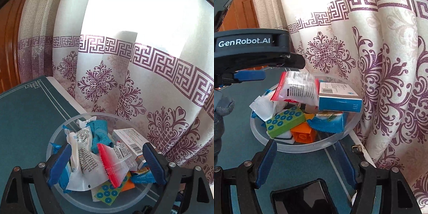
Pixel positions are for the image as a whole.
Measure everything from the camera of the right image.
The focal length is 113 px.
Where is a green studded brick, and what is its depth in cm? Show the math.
Pixel: (285, 121)
Edges: (267, 131), (302, 112)
Span in the image = sqrt((302 - 267)**2 + (131 - 112)**2) = 40 px
Actual span ~ 6.0 cm
Distance = focal length * actual span / span in the image = 113 * 6.0 / 40 = 16.9 cm
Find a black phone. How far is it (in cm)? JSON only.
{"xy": [305, 203], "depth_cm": 10.3}
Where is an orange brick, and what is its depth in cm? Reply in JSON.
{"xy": [303, 135], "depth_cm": 16.9}
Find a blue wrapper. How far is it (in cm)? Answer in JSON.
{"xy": [329, 125], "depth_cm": 14.4}
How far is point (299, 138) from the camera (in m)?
0.176
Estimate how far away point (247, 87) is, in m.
0.425
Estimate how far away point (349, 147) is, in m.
0.158
